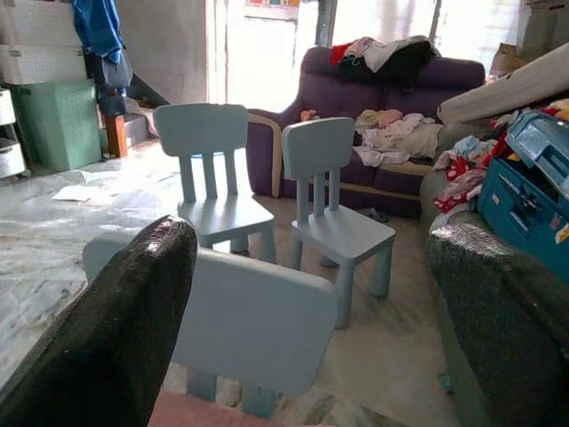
Checking: how far is the spot at pixel (177, 151) from my camera right now (cm)? No need to be exact.
135
Checking: how far is the spot at pixel (164, 124) from my camera right now (cm)? No need to be exact.
130
Checking: how far is the spot at pixel (267, 385) from my camera right now (cm)? No need to be exact.
51
Checking: how far is the spot at pixel (481, 295) from my camera right now (cm)? No need to be exact.
8
